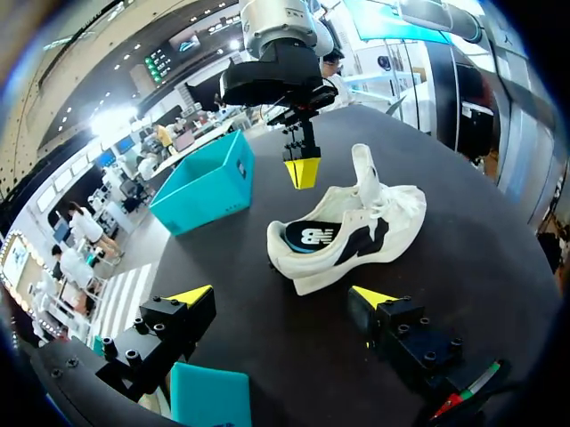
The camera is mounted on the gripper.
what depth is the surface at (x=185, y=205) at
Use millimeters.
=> Looks like 484 mm.
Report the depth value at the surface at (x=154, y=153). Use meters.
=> It's 4.365 m away.
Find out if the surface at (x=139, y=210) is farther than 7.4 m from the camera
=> no
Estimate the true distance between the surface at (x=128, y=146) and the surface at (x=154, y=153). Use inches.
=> 50.8 in
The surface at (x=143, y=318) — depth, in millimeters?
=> Roughly 52 mm.
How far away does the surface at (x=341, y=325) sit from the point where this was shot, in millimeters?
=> About 228 mm from the camera.
